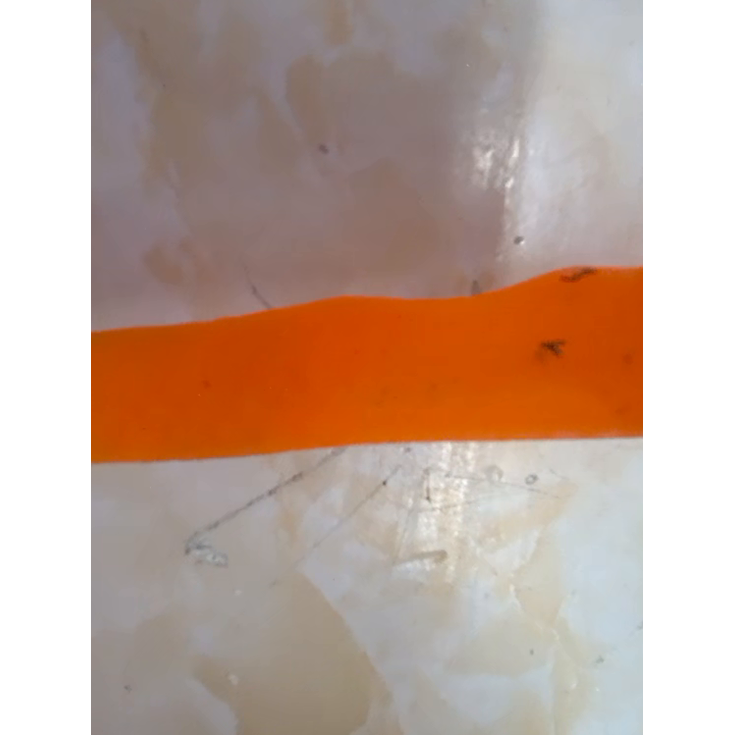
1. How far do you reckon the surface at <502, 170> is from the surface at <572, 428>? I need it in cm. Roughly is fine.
Roughly 6cm.
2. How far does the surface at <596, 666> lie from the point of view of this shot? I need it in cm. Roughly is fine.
It's roughly 14cm from the lens.
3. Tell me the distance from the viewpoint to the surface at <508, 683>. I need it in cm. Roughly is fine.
I'd say 14cm.
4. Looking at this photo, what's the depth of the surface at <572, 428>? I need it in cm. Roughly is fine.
Somewhere near 8cm.
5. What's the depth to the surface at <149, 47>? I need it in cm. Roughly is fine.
About 10cm from the camera.
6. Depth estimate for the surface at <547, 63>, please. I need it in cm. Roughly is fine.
About 12cm.
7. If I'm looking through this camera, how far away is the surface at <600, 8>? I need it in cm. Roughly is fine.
About 13cm from the camera.
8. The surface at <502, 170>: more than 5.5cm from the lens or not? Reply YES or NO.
YES.
